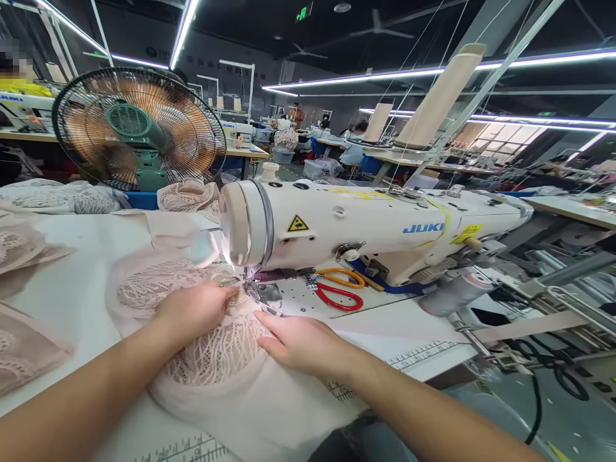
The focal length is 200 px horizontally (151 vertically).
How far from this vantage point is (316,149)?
149.02 inches

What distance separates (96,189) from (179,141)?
0.345 m

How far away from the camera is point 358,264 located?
1.480ft

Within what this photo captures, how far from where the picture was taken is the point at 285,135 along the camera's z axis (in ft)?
12.830

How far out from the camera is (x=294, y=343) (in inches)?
8.52

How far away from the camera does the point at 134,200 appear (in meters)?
0.548

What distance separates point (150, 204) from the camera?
1.912 feet

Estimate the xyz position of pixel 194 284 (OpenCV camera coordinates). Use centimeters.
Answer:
(-17.6, 11.0, 28.9)

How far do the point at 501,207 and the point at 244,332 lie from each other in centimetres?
44.9

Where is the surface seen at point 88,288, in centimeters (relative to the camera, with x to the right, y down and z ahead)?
(-32.7, 11.4, 25.5)

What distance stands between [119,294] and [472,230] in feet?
1.665

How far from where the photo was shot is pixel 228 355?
0.734ft

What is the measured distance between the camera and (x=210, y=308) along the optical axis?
0.226m

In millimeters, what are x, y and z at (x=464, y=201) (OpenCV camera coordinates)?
(228, -58, 340)

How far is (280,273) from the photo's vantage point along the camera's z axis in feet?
0.746

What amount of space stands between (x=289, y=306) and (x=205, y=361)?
14.7 cm

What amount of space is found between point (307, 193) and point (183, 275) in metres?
0.264

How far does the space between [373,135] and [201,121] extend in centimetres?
61.6
